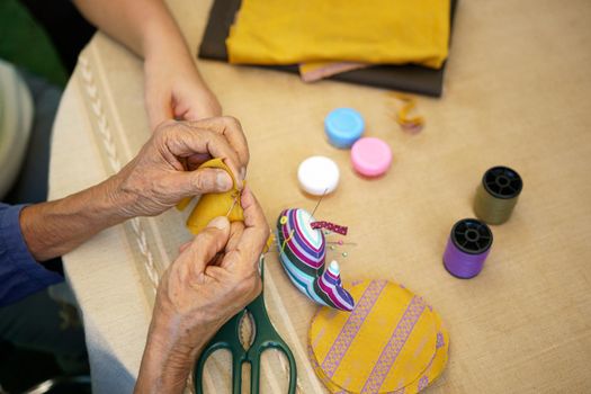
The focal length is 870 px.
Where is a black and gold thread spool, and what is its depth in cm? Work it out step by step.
Pixel: (498, 195)
Edges: (485, 222), (509, 168)
Span in the image = sqrt((509 - 485)^2 + (222 - 168)^2) = 59 px
Real span: about 4.9 cm
Distance = focal length * real span / span in the image = 870 * 4.9 / 59 = 72.3 cm
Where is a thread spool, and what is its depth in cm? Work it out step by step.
Pixel: (467, 248)
Edges: (457, 277), (477, 220)
Span in the image = sqrt((477 - 457)^2 + (277 - 220)^2) = 60 px
Real span: about 4.9 cm
Distance = focal length * real span / span in the image = 870 * 4.9 / 60 = 71.0 cm
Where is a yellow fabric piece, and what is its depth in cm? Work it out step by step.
Pixel: (215, 203)
Edges: (194, 233), (233, 175)
Span in the image = sqrt((233 - 194)^2 + (233 - 175)^2) = 70 px
Real span: about 5.6 cm
Distance = focal length * real span / span in the image = 870 * 5.6 / 70 = 69.6 cm
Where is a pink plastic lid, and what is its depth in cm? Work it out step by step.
Pixel: (370, 157)
Edges: (351, 148), (391, 163)
Span in the image = sqrt((391 - 351)^2 + (163 - 148)^2) = 43 px
Real span: about 3.7 cm
Distance = focal length * real span / span in the image = 870 * 3.7 / 43 = 74.9 cm
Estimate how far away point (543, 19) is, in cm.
87.3
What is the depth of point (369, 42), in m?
0.822
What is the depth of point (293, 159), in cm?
78.1
